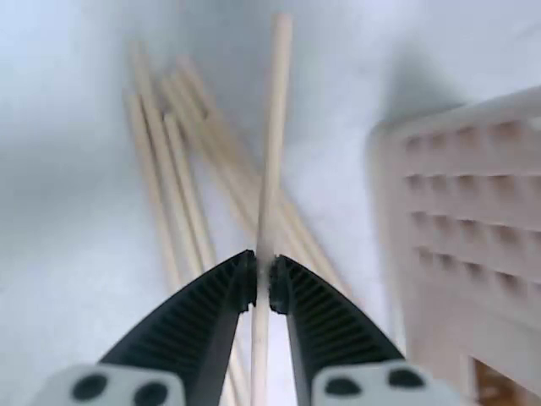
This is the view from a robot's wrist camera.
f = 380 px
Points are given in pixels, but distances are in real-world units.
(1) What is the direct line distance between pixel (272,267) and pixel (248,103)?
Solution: 80mm
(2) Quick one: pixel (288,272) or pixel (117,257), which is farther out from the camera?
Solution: pixel (117,257)
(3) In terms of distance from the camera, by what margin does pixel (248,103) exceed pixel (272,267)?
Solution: 37mm
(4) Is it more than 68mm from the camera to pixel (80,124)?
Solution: yes
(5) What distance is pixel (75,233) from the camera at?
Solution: 165mm
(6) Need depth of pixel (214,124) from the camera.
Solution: 174mm
